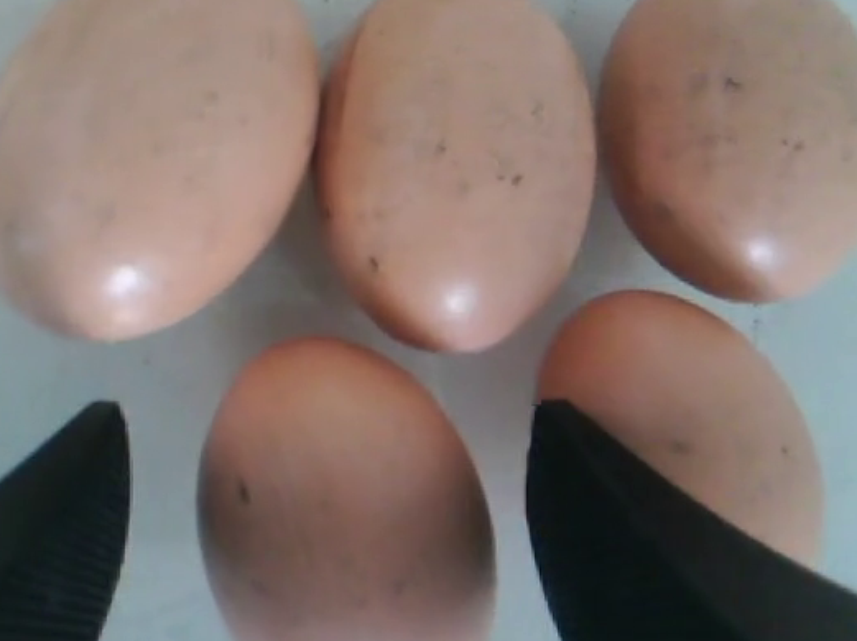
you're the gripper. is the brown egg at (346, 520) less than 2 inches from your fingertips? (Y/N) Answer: Y
